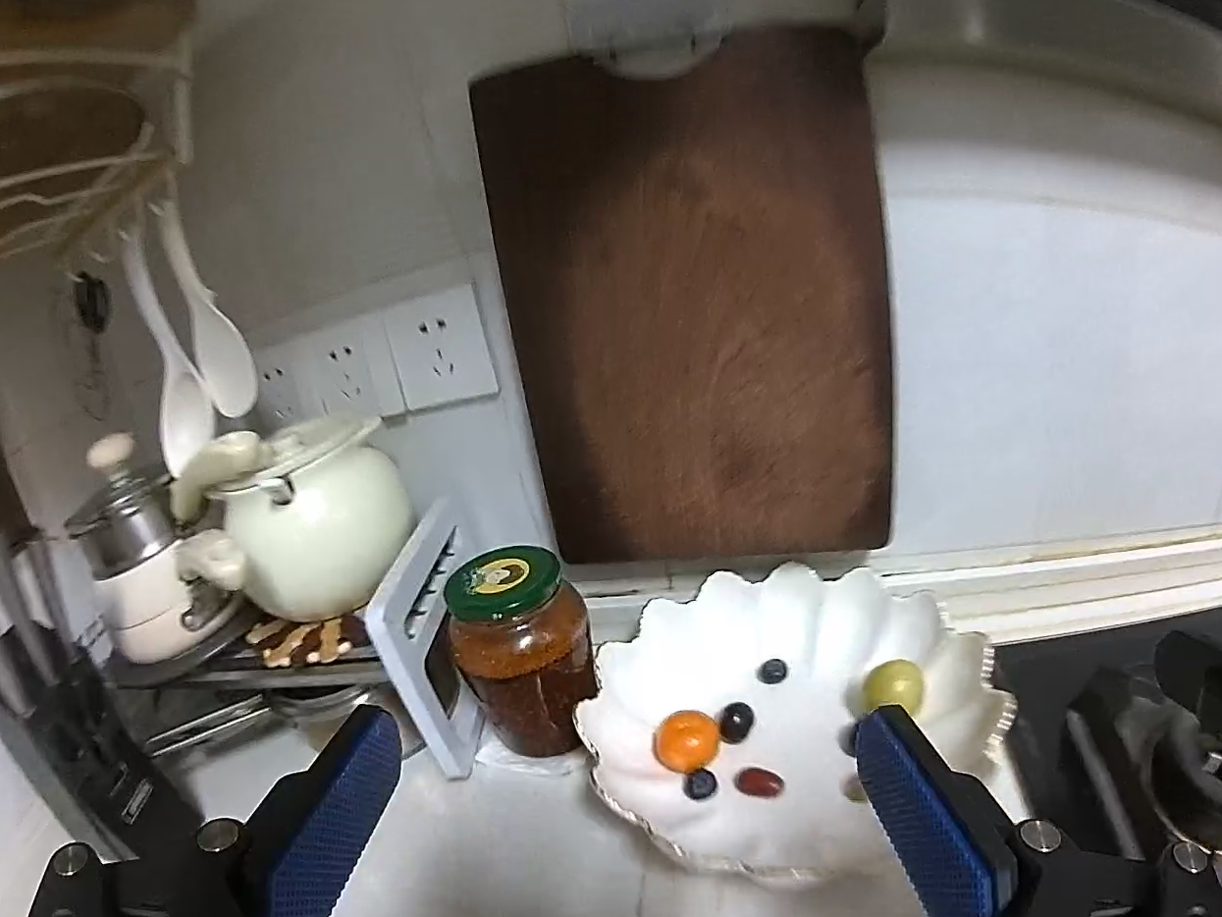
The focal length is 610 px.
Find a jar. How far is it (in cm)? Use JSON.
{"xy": [517, 622], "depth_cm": 38.3}
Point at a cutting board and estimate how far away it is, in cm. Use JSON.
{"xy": [692, 242], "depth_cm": 35.9}
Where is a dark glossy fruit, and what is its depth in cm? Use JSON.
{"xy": [758, 782], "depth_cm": 36.4}
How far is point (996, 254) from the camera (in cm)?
34.4
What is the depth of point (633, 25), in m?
0.301
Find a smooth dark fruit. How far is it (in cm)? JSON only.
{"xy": [735, 720], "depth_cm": 40.8}
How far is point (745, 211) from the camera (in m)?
0.343
